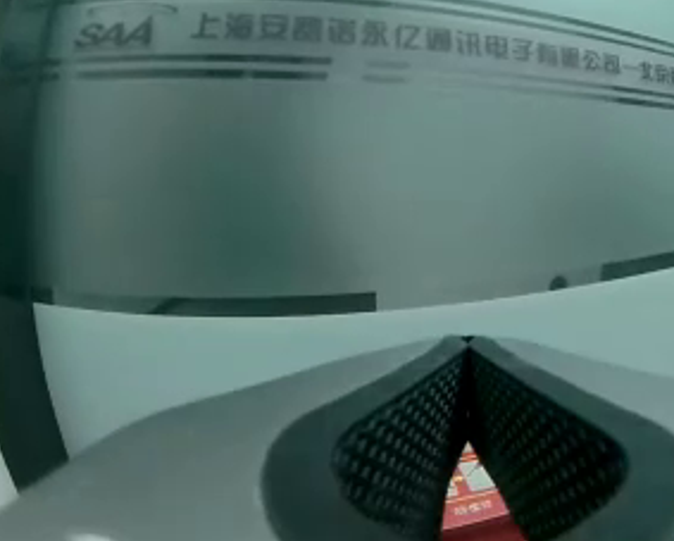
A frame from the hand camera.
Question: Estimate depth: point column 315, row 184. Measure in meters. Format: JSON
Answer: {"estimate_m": 0.645}

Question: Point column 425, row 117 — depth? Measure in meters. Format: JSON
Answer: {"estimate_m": 0.622}

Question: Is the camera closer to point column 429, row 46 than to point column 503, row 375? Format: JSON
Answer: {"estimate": false}

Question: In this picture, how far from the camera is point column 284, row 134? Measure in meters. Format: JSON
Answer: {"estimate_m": 0.630}

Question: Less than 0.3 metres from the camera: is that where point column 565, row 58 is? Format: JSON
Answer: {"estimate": false}

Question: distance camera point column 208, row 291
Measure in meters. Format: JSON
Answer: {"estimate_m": 0.677}

